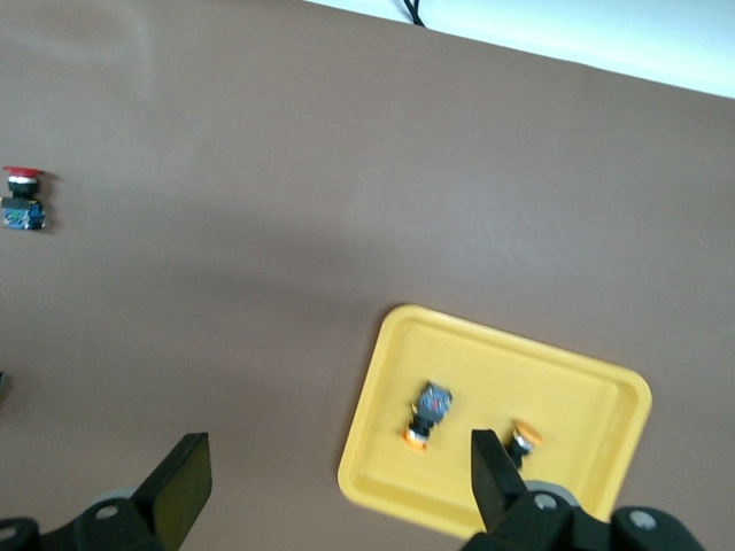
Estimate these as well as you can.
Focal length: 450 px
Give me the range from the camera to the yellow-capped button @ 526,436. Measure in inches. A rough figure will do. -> 21 in.
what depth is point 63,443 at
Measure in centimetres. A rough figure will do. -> 61 cm.
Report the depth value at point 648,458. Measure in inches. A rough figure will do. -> 22 in.
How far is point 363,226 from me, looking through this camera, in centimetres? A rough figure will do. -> 56 cm.
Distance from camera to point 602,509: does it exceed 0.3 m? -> Yes.
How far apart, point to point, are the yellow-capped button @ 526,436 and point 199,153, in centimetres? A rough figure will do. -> 54 cm.
